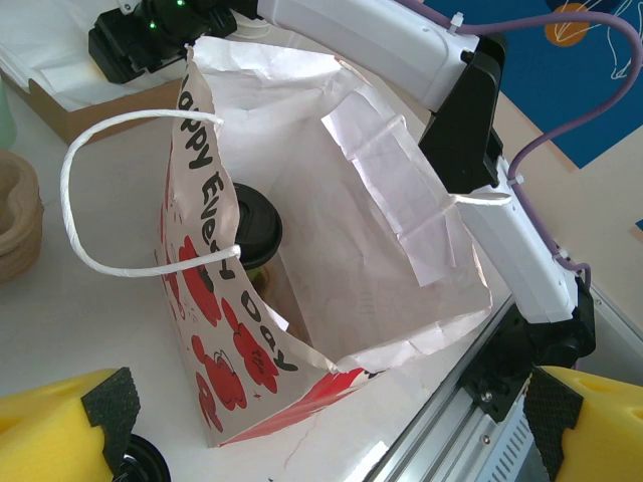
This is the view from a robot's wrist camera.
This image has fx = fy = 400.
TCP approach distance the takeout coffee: 0.24 m
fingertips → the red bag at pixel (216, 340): 0.17 m
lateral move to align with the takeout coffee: Left by 0.06 m
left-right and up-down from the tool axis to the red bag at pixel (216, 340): Left by 0.07 m, then down by 0.09 m
